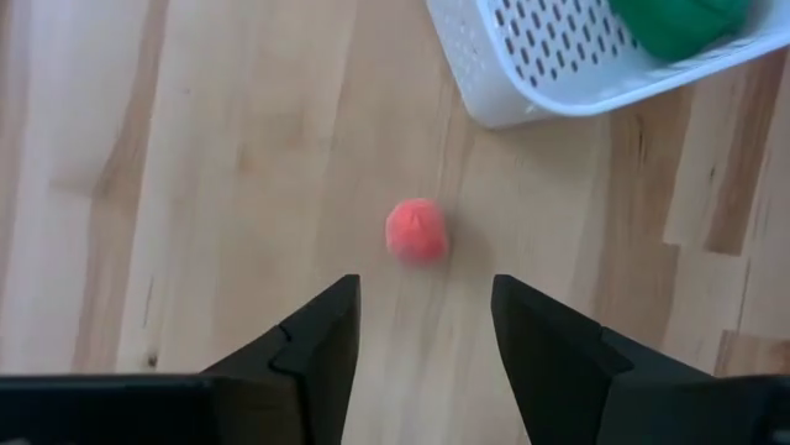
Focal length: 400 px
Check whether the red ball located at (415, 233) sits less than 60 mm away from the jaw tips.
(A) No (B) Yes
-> A
